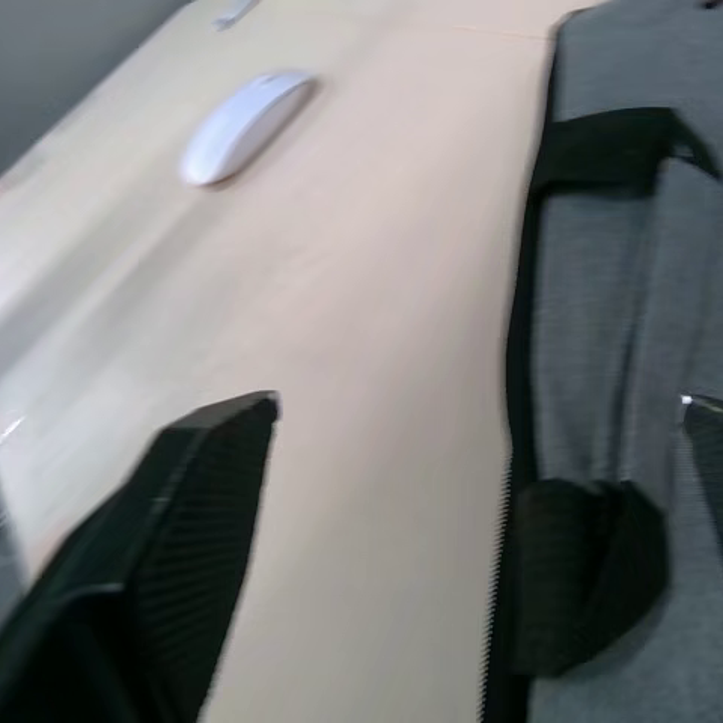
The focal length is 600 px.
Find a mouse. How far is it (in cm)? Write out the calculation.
Location: (247, 125)
Endpoints: (186, 183), (297, 71)
Span in the image = √((297 - 186)² + (183 - 71)²) = 158 px
Actual span ≈ 11.5 cm
Distance from the camera = focal length × actual span / span in the image = 600 × 11.5 / 158 = 43.7 cm
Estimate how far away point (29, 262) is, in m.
0.45
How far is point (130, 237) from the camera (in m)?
0.40
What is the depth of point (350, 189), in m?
0.32
